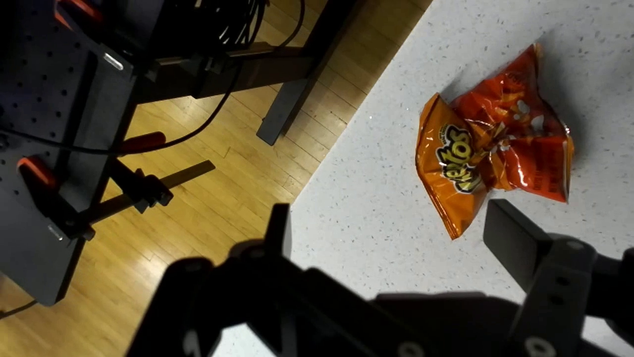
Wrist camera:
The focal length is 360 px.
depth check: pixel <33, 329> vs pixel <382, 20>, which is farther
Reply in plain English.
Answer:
Looking at pixel <33, 329> and pixel <382, 20>, the one further back is pixel <33, 329>.
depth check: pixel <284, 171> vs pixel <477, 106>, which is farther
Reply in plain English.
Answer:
Looking at pixel <284, 171> and pixel <477, 106>, the one further back is pixel <284, 171>.
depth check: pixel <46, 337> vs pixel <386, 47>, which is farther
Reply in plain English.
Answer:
Looking at pixel <46, 337> and pixel <386, 47>, the one further back is pixel <46, 337>.
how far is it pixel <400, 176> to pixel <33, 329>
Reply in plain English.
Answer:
The distance separating pixel <400, 176> and pixel <33, 329> is roughly 109.7 inches.
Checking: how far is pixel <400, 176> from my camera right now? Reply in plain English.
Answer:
Pixel <400, 176> lies at roughly 12.9 inches from the camera.
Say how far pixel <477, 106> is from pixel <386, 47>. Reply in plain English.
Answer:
In the real scene, pixel <477, 106> and pixel <386, 47> are separated by 37.2 inches, point to point.
